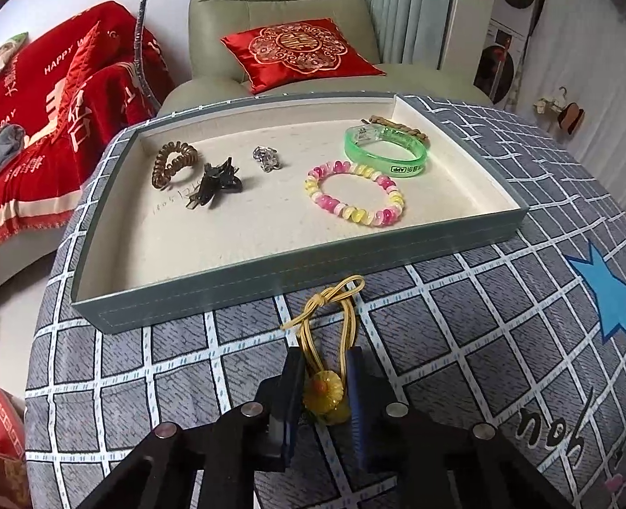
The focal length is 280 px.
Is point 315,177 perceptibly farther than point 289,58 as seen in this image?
No

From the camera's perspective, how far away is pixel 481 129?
1.094ft

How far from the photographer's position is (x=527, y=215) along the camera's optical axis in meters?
0.209

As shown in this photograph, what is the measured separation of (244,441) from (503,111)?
0.650 metres

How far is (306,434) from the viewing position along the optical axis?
0.104m

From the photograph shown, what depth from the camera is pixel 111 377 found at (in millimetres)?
116

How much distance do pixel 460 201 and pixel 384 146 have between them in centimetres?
9.3

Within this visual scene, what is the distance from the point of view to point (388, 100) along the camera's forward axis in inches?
11.34

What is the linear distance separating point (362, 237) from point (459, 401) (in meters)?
0.094

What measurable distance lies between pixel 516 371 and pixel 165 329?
0.198 m

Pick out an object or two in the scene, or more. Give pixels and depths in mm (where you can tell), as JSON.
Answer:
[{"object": "shallow blue-grey tray", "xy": [295, 267], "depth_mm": 133}, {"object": "yellow elastic hair tie", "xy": [327, 336]}, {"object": "brown spiral hair tie", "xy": [174, 161]}, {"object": "green translucent bangle", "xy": [387, 149]}, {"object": "brown beaded strand", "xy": [402, 126]}, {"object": "grey checked cloth", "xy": [484, 326], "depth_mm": 138}]

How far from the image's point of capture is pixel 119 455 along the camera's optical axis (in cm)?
8.9

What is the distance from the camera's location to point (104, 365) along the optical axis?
0.120m

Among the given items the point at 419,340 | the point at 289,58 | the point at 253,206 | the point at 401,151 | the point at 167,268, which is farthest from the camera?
the point at 289,58

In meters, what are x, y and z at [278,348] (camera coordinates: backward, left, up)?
(-0.131, 0.017, -0.045)

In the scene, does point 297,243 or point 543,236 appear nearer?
point 297,243

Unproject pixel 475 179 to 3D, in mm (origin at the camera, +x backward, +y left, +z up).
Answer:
(-209, -137, 67)

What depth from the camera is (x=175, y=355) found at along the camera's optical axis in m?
0.126
